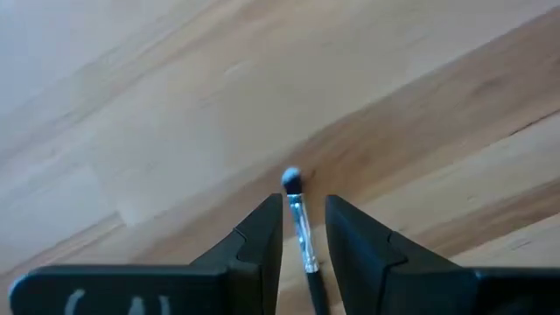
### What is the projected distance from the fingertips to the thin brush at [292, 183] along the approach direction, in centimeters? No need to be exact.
3 cm

